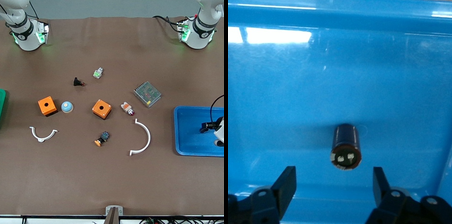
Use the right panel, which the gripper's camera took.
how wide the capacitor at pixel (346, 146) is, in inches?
roughly 1.1in

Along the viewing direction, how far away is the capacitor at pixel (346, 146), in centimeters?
roughly 17.4cm

